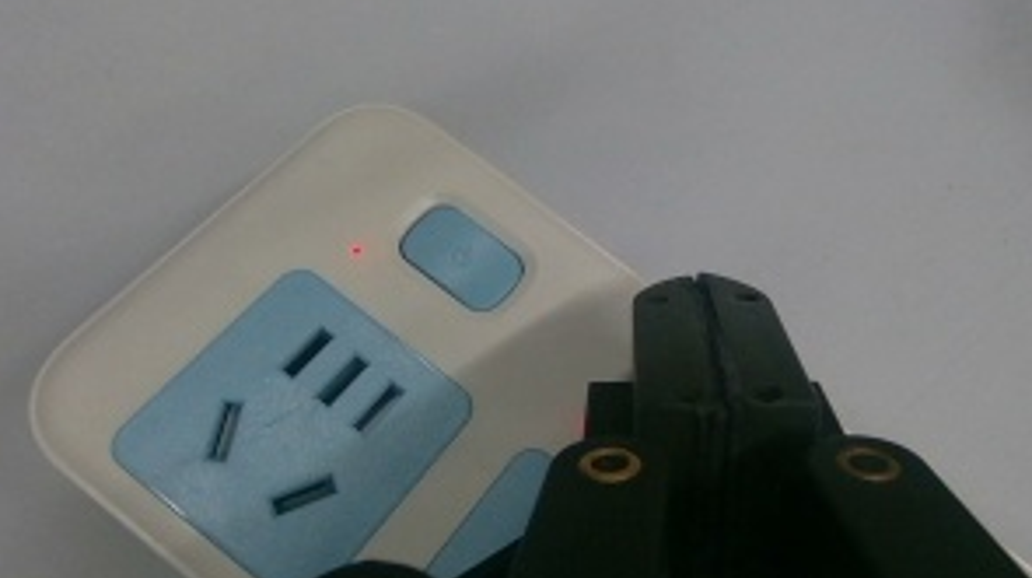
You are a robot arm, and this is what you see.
How long is the blue switch please, in centimetres? 1.8 cm
How far should the jaws open to grab the blue switch, in centimetres? 1.1 cm
How far apart, point to point, are the blue switch at (463, 253) and the power strip at (306, 415), in centimetres? 3.2 cm
